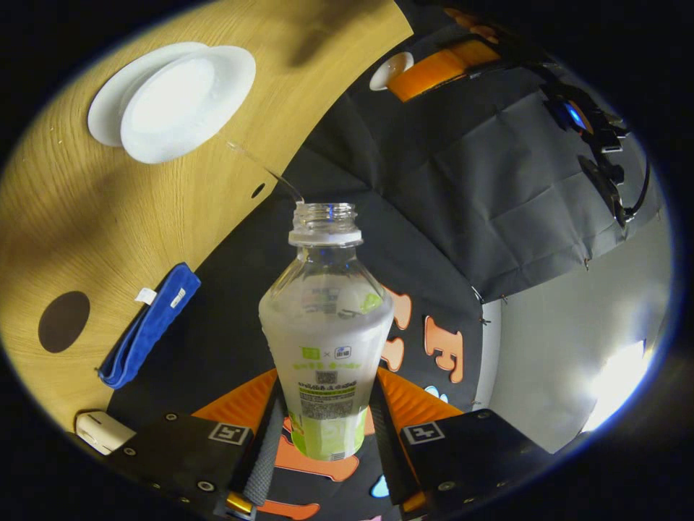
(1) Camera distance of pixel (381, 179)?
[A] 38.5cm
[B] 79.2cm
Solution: [B]
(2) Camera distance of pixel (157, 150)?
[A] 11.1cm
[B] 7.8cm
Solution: [B]
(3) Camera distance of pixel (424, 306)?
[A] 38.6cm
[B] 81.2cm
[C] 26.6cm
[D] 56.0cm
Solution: [B]
